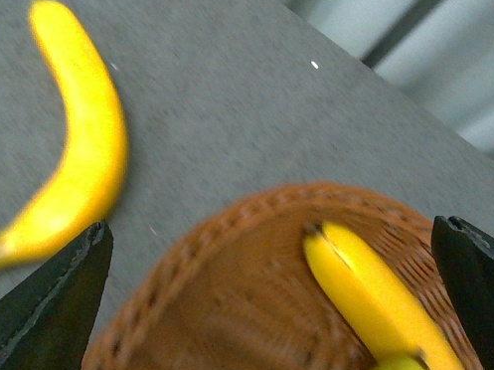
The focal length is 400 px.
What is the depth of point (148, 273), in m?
0.18
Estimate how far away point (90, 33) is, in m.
0.32
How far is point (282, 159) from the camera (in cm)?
31.6
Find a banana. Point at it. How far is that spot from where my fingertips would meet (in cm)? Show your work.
Where the fingertips would meet: at (259, 229), depth: about 10.0 cm
Banana: at (381, 309), depth: about 22.6 cm
Forward = object depth - fingertip depth = 22.6 - 10.0 = 12.6 cm
Right of the fingertips: about 8.0 cm
Down from the fingertips: about 7.5 cm
Total distance = sqrt(forward^2 + right^2 + down^2) = sqrt(12.6^2 + 8.0^2 + 7.5^2) = 16.7 cm
